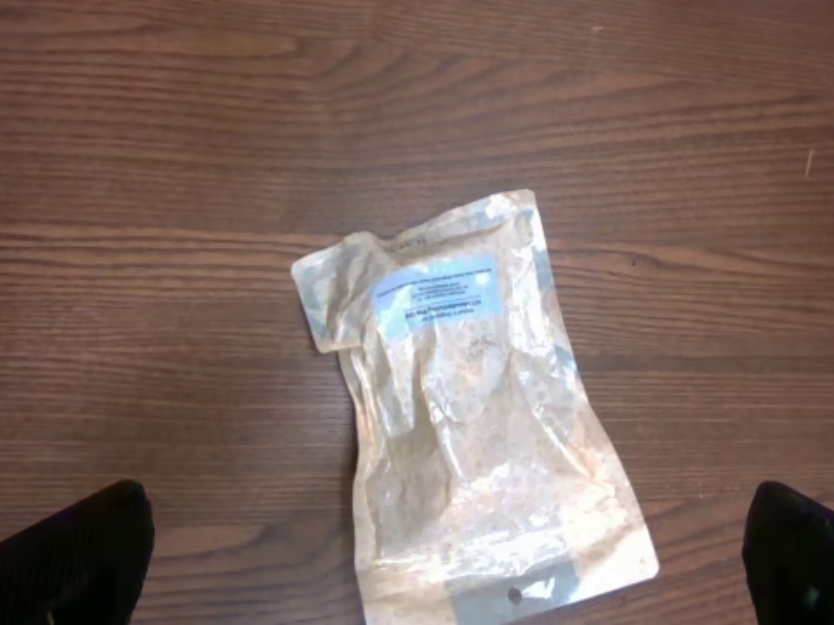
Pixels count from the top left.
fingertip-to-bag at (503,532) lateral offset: Right 3.4 cm.
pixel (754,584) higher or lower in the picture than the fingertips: Lower.
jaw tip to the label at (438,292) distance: 21.6 cm.
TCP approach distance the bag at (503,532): 14.6 cm.
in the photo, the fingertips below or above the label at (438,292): Below.
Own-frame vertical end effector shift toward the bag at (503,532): Down.
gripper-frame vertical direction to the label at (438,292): Down.
